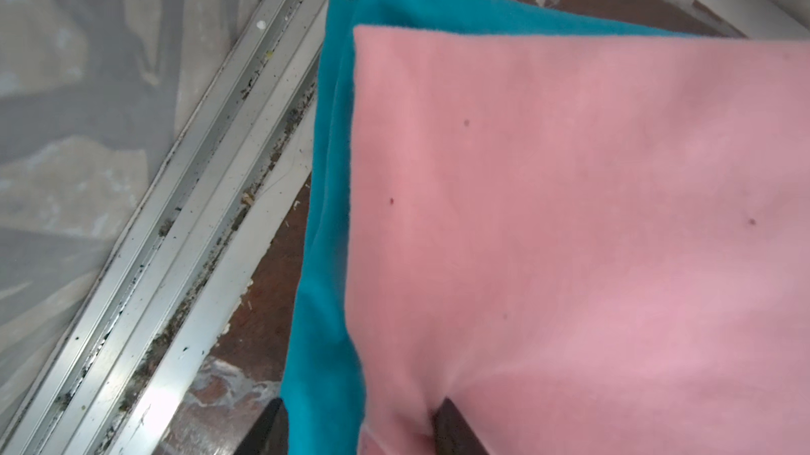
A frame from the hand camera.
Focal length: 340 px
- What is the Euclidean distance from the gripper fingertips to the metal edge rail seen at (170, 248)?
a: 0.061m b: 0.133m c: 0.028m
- b
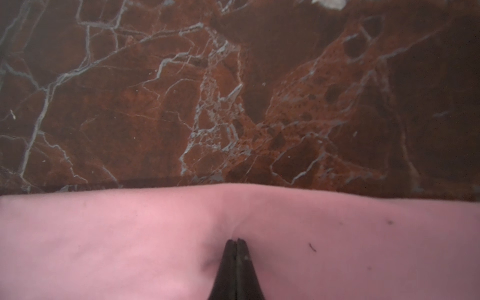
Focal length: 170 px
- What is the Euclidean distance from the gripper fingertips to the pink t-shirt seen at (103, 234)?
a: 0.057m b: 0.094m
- b
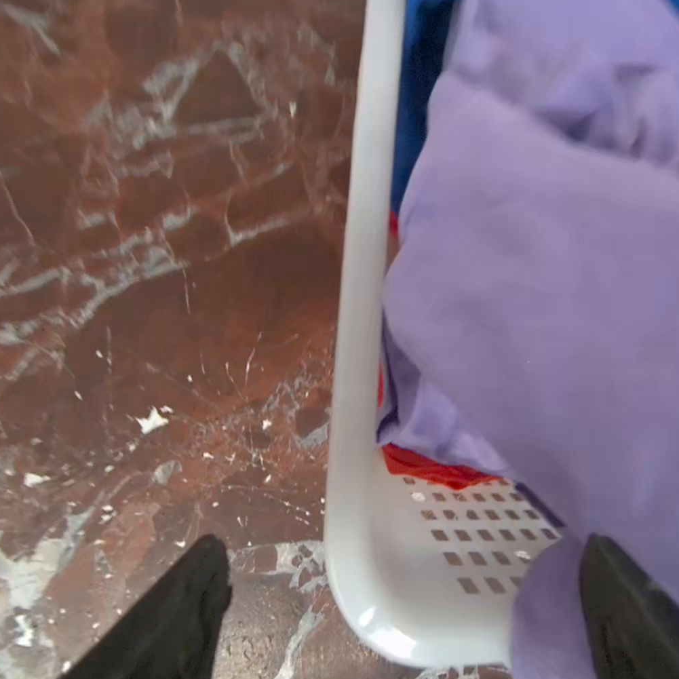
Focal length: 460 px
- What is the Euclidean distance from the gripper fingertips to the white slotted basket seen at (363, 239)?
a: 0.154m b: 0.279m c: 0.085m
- c
